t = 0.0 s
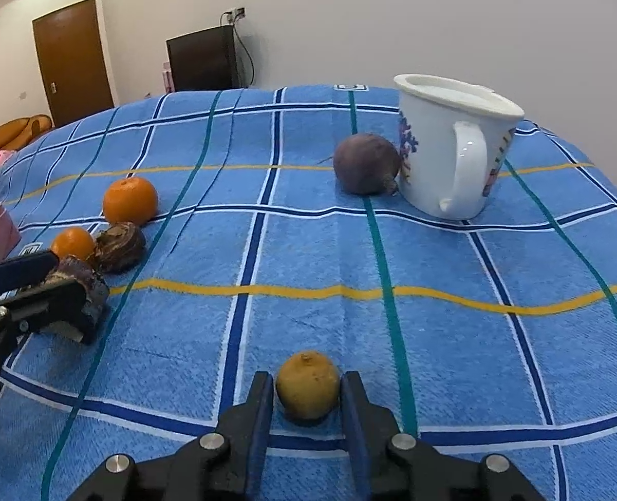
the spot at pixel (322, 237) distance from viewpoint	19.7 centimeters
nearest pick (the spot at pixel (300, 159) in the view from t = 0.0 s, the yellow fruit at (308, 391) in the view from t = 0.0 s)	The yellow fruit at (308, 391) in the view from t = 0.0 s
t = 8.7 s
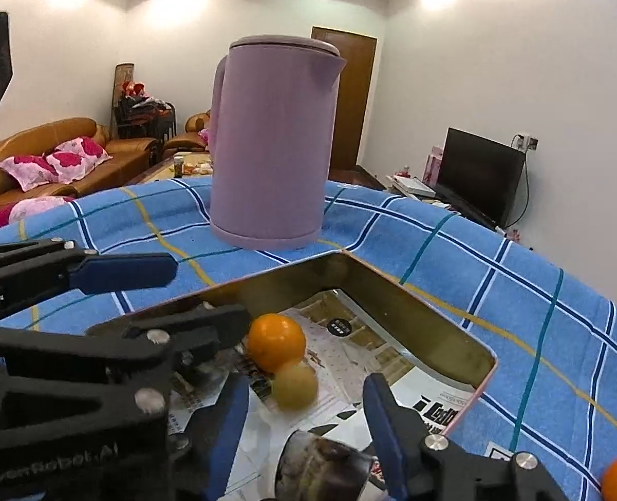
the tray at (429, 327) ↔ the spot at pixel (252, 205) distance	20.7 centimeters
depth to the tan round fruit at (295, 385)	15.6 centimeters
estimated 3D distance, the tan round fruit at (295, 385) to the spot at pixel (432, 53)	318.2 centimeters
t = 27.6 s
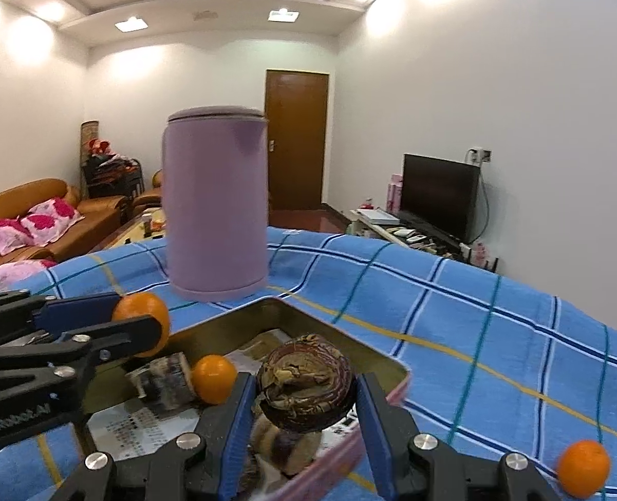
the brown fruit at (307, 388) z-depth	10.4 centimeters
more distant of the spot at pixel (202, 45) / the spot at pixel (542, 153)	The spot at pixel (202, 45)
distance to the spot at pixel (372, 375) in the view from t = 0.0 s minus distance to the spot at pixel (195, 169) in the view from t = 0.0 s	-16.4 centimeters
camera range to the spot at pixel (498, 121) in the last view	141.4 centimeters
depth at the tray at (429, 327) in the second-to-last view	19.8 centimeters
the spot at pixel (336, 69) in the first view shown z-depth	124.9 centimeters
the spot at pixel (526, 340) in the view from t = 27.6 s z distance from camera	25.7 centimeters
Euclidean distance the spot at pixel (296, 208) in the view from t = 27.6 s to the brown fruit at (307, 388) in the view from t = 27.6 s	449.8 centimeters
